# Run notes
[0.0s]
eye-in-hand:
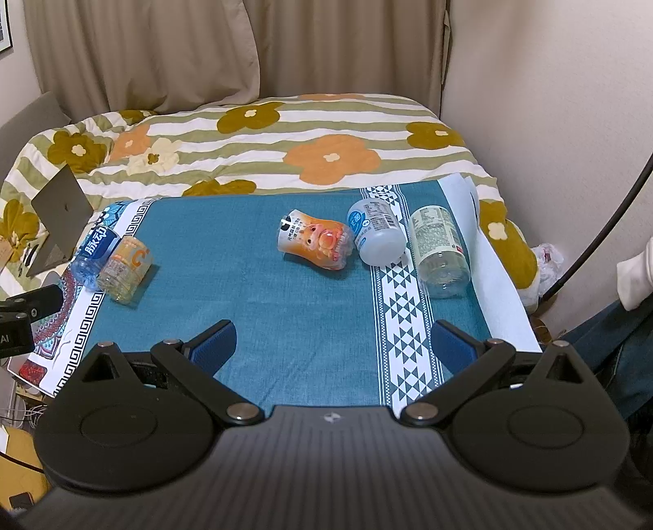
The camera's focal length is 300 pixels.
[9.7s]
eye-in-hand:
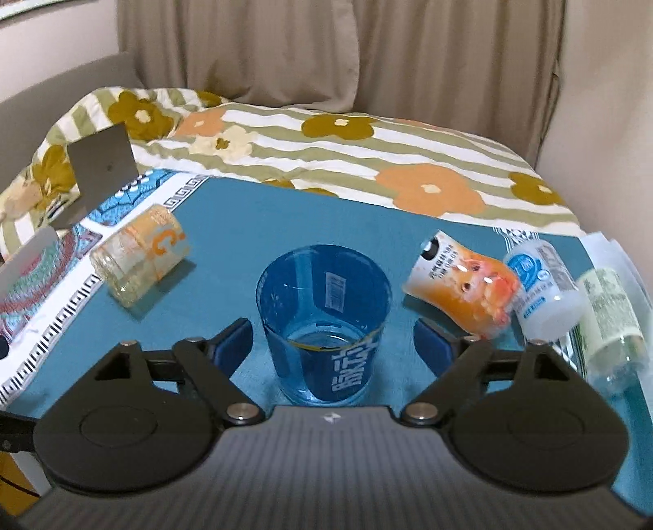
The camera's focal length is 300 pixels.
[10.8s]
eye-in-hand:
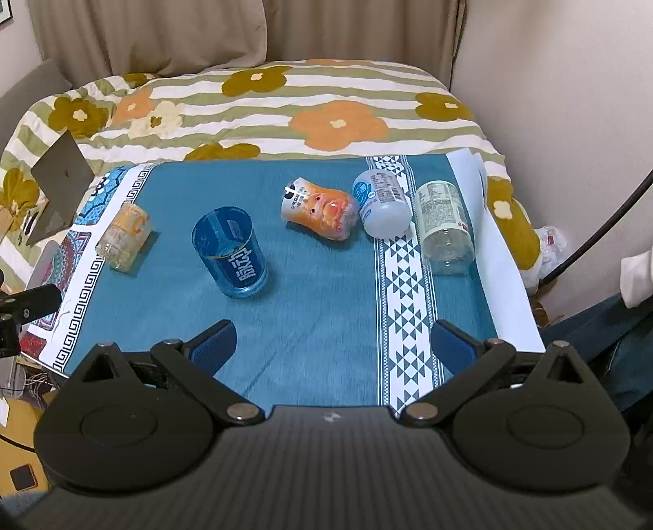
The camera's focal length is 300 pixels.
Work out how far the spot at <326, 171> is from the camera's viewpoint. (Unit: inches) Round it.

19

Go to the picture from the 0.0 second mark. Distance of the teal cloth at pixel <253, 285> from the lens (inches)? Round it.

15

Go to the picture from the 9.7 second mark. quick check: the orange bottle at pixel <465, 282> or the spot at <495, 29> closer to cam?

orange bottle at pixel <465, 282>

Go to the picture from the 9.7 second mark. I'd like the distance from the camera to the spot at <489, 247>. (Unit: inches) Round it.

12

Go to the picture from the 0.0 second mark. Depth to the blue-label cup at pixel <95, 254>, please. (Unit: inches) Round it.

14

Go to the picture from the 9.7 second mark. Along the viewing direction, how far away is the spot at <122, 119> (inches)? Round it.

36

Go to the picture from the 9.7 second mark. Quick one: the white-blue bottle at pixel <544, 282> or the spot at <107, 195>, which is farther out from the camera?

spot at <107, 195>

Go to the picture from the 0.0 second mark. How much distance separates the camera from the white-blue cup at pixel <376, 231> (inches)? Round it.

14

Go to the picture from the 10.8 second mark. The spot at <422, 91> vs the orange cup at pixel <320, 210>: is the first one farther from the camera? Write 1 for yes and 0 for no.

1

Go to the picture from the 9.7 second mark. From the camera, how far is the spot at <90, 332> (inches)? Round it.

8

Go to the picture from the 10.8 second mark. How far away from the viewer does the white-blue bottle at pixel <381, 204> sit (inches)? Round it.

14

